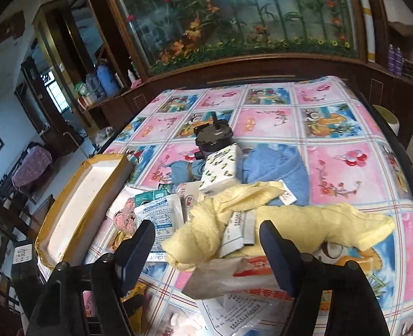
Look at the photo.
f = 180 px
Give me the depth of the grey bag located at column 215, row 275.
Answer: The grey bag located at column 215, row 275 lies at roughly 0.132 metres from the camera.
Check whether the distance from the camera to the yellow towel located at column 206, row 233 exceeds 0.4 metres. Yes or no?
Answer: No
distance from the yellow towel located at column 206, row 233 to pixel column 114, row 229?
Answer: In the real scene, the yellow towel located at column 206, row 233 and pixel column 114, row 229 are separated by 0.205 metres, point to point.
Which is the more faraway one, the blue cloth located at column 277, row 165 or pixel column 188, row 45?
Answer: Between the blue cloth located at column 277, row 165 and pixel column 188, row 45, the greater distance from the camera belongs to pixel column 188, row 45.
